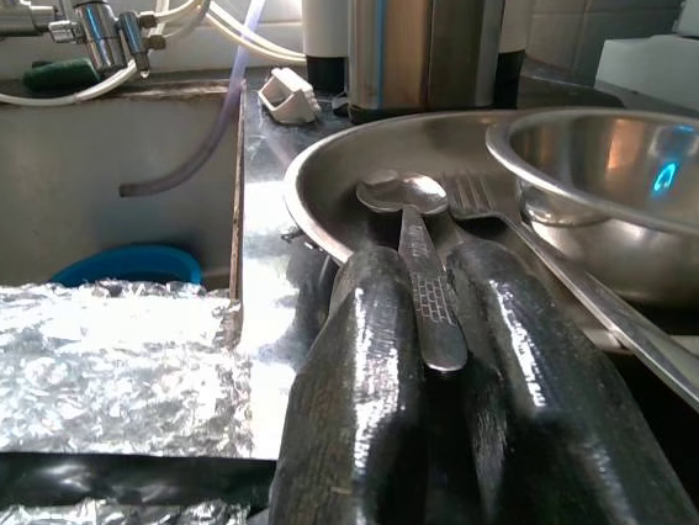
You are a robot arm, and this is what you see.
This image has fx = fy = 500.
**Question:** From where this photo was taken, how far away is the spot at pixel (559, 254), in inches? Number only.
**Answer:** 6.0

**Question:** What is the direct line distance between the spot at pixel (196, 185) and the spot at pixel (334, 207), in inches? Number only.
**Answer:** 14.4

**Question:** Let me check the distance from the spot at pixel (492, 10) to the spot at pixel (559, 254). Give it in inches. Number only.
**Answer:** 9.0

**Question:** How far do you reckon the spot at pixel (626, 271) is from the spot at pixel (582, 176), in inches? Number only.
**Answer:** 2.5

**Question:** How far does the camera sit from the spot at pixel (260, 210), in inches? Number only.
**Answer:** 9.0

